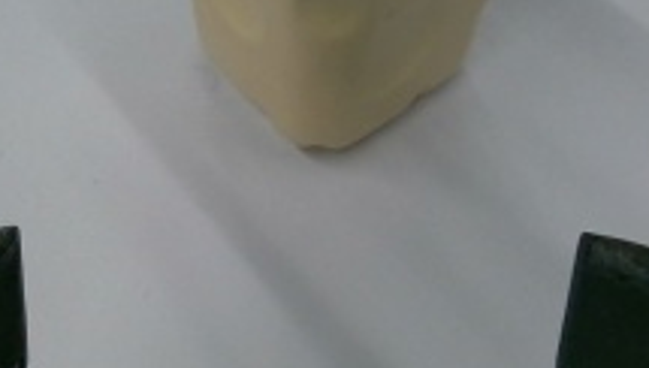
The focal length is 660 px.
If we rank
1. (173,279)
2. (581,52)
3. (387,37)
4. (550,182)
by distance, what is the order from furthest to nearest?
1. (581,52)
2. (550,182)
3. (173,279)
4. (387,37)

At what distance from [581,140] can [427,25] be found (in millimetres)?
74

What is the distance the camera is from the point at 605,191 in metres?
0.230

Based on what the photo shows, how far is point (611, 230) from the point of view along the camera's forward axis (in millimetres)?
224

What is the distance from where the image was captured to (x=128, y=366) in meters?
0.197

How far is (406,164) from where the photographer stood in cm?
23.2

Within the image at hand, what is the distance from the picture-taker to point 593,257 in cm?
9.6

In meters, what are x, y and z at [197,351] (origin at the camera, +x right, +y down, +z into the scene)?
(-0.040, 0.053, 0.200)

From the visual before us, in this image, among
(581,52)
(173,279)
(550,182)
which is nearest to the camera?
(173,279)

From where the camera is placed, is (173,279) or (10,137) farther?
(10,137)

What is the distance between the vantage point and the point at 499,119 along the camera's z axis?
0.241 metres

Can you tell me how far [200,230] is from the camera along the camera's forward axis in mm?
218

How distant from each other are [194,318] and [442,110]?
114 millimetres

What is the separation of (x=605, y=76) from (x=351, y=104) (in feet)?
0.329

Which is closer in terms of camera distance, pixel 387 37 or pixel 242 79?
pixel 387 37

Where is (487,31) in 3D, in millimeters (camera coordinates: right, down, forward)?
(59, -56, 258)

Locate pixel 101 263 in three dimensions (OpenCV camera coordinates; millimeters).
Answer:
(-75, 27, 211)

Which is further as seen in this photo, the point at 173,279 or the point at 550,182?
the point at 550,182

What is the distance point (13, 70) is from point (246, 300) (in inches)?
5.22

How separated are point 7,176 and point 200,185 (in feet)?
0.235

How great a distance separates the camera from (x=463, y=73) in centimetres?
24.9

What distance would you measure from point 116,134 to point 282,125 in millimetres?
63

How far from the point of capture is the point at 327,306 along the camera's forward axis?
0.208m
